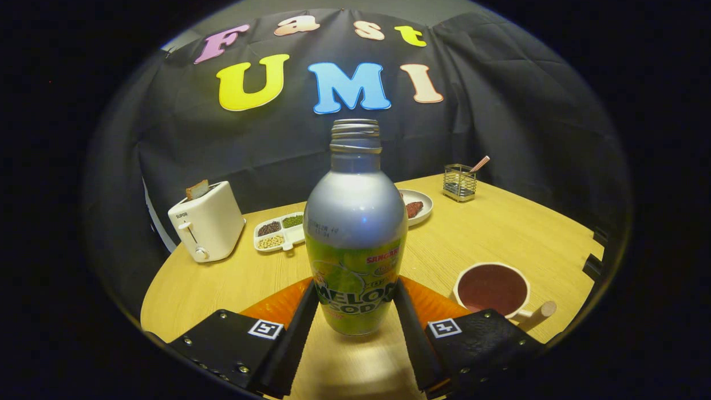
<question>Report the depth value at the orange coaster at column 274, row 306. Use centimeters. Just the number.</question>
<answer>9.0</answer>
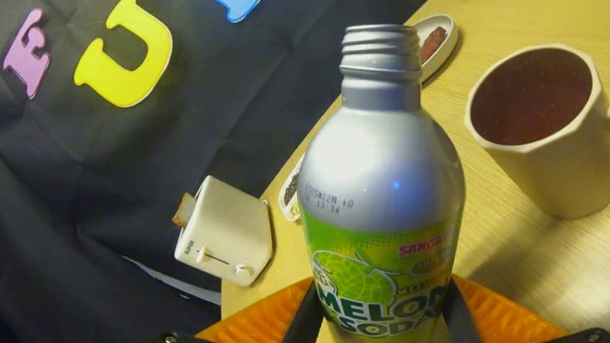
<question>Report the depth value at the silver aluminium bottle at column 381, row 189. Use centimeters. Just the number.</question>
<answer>8.2</answer>
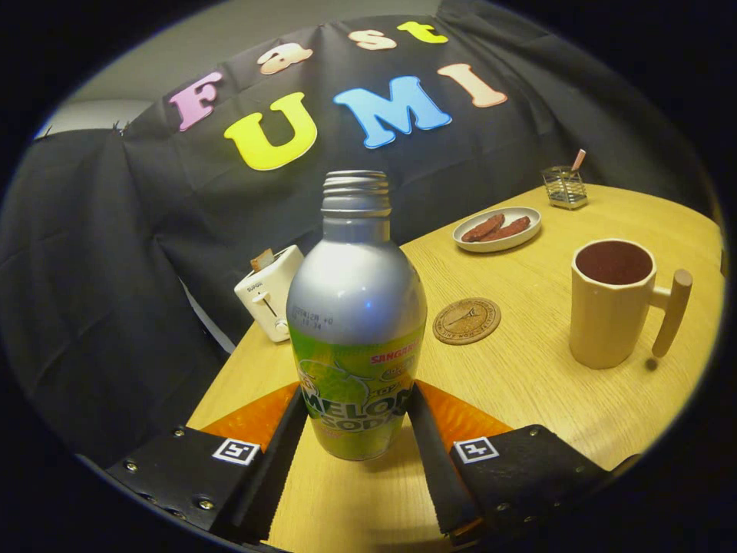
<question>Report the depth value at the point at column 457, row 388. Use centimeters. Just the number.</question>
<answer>23.0</answer>
